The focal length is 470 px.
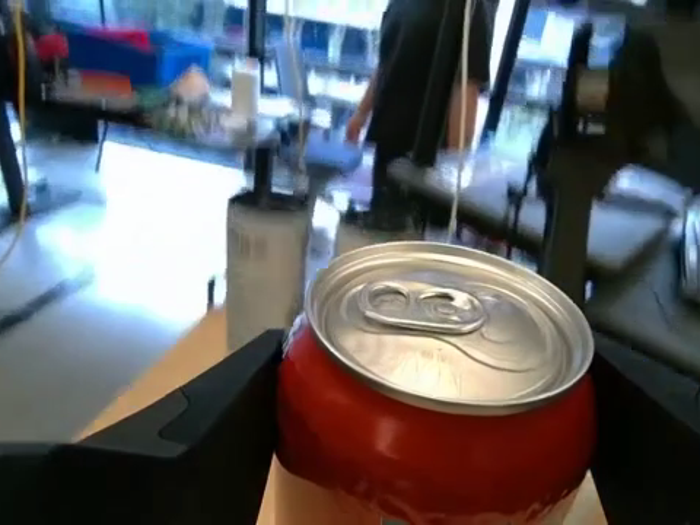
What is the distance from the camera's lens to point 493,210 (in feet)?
2.612

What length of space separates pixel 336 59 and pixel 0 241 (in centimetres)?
210.4

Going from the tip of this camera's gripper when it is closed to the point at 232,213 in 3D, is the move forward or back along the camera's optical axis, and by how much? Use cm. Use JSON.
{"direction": "forward", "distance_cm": 19.5}

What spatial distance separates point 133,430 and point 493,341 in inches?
2.32

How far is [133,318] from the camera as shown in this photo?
1968 mm

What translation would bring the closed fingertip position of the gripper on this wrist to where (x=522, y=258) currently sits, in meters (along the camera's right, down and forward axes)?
(0.272, -0.026, 0.660)

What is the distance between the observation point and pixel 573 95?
0.204 m

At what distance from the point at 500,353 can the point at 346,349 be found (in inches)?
1.07

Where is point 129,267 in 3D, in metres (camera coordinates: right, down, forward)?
(-1.051, 0.025, 2.283)

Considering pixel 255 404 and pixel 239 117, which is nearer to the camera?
pixel 255 404

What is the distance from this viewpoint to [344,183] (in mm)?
2657

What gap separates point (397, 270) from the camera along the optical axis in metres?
0.099

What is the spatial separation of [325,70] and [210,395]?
3235 mm

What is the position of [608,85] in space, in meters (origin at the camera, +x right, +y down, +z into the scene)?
(0.109, -0.074, 0.194)

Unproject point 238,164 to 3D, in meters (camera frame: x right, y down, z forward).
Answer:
(-0.776, -0.687, 3.337)

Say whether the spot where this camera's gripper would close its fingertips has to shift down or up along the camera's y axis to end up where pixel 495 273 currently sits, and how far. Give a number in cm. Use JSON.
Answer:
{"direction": "up", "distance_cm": 1.8}

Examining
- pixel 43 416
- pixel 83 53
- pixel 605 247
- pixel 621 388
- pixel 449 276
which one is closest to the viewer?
pixel 621 388

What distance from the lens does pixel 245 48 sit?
299.3cm

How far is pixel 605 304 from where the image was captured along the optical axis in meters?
0.725

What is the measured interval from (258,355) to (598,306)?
2.438ft

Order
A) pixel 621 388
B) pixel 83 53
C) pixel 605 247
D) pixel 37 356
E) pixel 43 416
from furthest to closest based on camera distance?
1. pixel 83 53
2. pixel 37 356
3. pixel 43 416
4. pixel 605 247
5. pixel 621 388

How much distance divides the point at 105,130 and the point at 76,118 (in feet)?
6.479

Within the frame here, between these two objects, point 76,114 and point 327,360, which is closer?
point 327,360

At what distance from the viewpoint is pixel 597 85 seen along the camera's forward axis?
0.197m

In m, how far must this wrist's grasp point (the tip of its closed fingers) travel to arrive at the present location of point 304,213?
0.214

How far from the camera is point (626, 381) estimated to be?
75 mm
